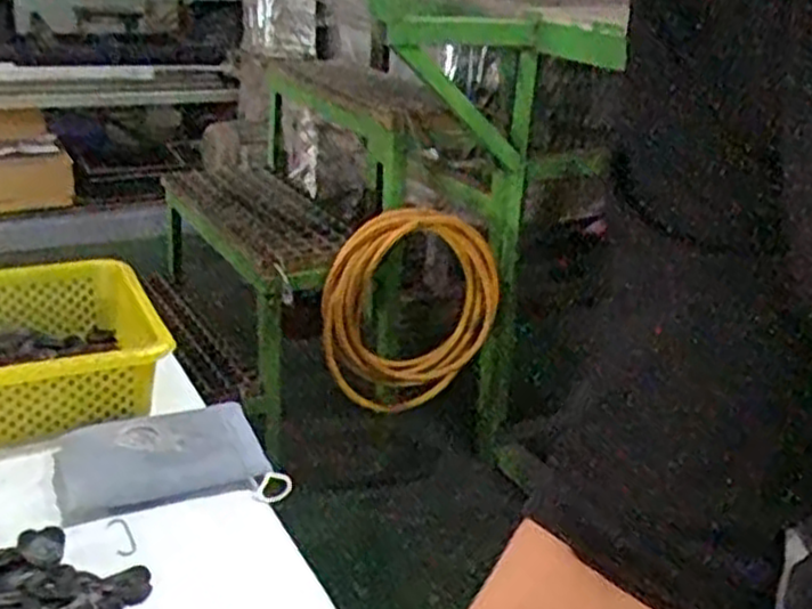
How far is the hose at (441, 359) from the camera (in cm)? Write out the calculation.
Endpoints: (404, 207), (404, 411)
True span: about 40.0 cm
Apparent span = 411 - 207 = 204 px
Focal length: about 870 px
Distance from the camera = focal length * true span / apparent span = 870 * 40.0 / 204 = 170.6 cm
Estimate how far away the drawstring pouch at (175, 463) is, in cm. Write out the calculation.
Endpoints: (53, 482), (259, 442)
True span: about 18.4 cm
Apparent span = sqrt((259 - 53)^2 + (482 - 442)^2) = 210 px
Distance from the camera = focal length * true span / apparent span = 870 * 18.4 / 210 = 76.2 cm
